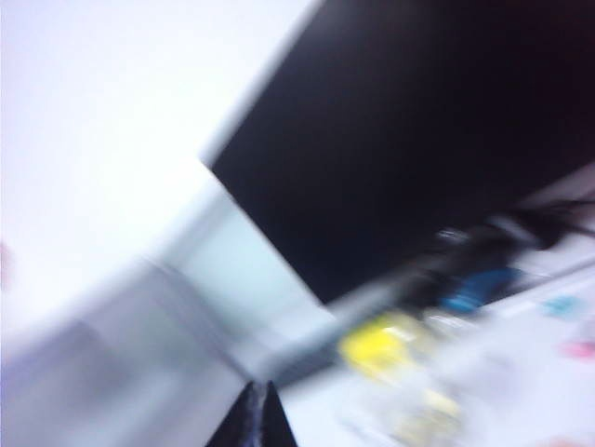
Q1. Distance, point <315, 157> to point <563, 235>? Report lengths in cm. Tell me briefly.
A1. Best guess: 32.6 cm.

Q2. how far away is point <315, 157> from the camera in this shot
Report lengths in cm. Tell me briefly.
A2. Around 57.9 cm.

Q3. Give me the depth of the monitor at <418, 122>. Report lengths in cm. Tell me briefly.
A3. Depth: 48.7 cm.

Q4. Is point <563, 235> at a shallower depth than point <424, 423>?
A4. nope

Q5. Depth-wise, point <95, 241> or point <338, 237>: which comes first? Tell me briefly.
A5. Point <338, 237>, I think.

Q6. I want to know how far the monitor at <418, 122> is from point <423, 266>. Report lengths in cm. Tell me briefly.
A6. Just about 26.7 cm.

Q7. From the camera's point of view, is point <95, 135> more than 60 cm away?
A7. yep

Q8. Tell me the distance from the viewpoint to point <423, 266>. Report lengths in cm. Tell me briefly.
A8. Somewhere near 67.0 cm.

